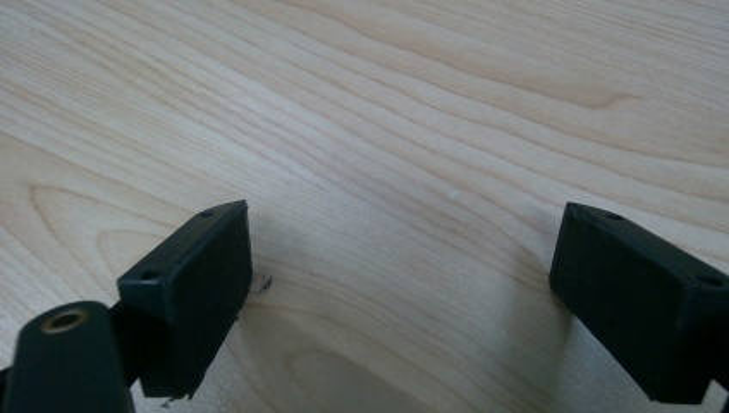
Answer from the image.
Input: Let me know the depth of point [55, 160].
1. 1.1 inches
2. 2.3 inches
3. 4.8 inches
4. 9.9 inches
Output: 3
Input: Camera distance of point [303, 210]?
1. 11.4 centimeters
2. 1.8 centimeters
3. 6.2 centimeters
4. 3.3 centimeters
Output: 1
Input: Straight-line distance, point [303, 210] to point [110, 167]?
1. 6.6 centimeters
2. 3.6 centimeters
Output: 1
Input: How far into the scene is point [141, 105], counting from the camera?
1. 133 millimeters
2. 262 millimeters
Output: 1
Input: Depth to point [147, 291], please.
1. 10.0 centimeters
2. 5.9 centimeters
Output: 2
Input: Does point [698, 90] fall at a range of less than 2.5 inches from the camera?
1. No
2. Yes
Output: 1
